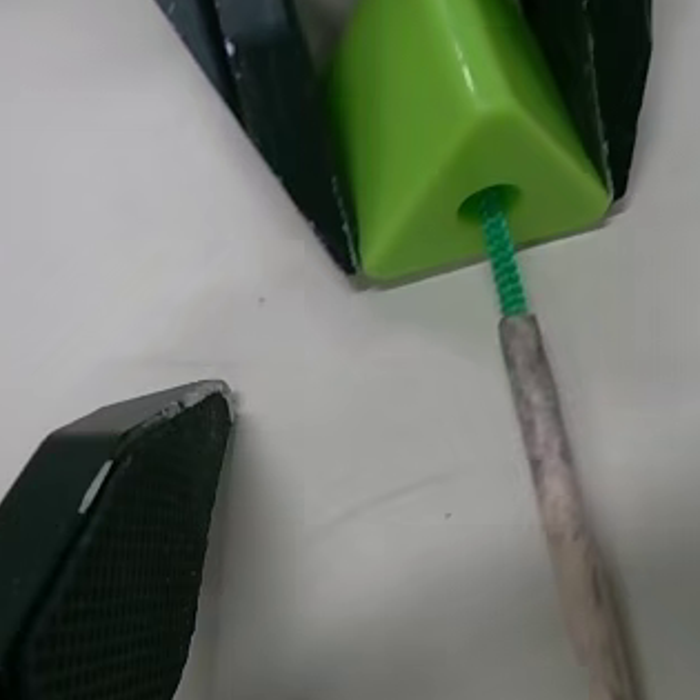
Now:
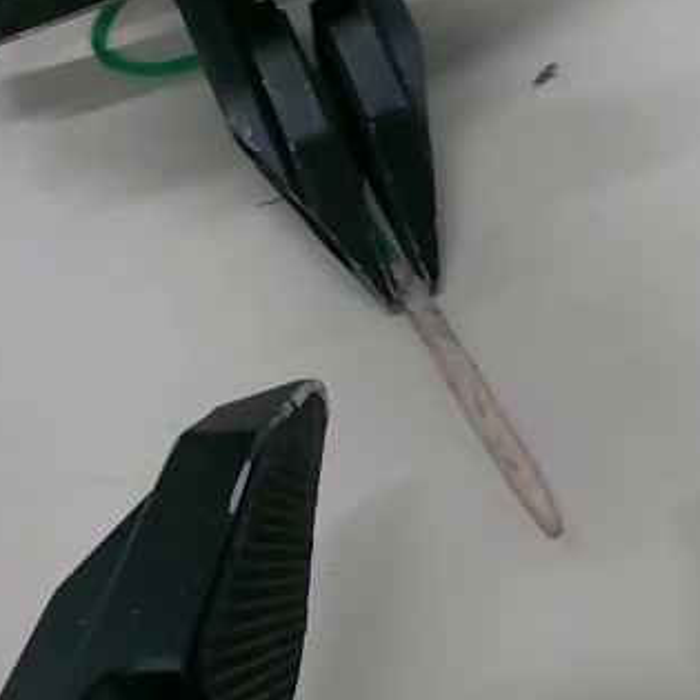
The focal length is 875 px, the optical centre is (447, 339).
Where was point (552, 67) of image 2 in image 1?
out of view
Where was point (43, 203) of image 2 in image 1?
out of view
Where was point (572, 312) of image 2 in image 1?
out of view
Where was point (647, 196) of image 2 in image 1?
out of view
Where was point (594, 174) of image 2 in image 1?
out of view
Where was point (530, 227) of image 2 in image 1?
out of view
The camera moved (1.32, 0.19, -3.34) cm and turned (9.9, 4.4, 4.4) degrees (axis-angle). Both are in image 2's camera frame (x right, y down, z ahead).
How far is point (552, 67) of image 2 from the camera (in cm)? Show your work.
In image 1: out of view, so can't triangulate
Estimated depth ≈ 18.0 cm
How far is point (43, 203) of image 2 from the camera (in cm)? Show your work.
In image 1: out of view, so can't triangulate
Estimated depth ≈ 15.9 cm
